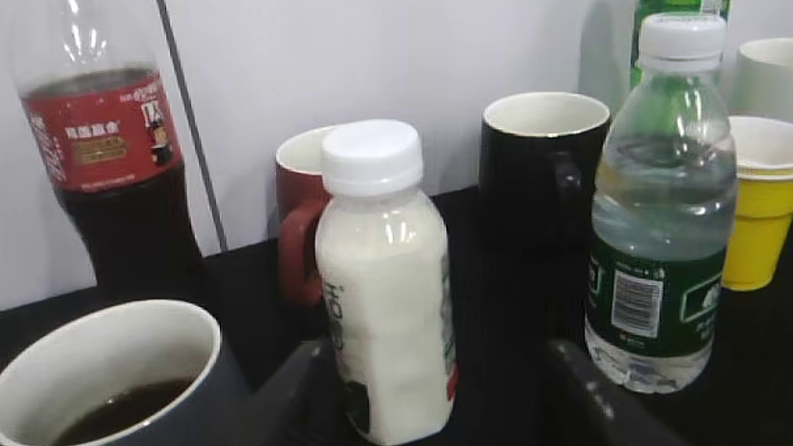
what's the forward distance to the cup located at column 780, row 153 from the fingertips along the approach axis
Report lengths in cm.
Close to 24.9 centimetres.
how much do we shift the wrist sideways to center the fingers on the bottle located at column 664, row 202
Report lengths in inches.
About 3.8 inches right.
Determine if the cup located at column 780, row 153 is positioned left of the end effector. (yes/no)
No
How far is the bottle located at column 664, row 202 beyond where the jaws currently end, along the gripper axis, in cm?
15.2 centimetres or so.
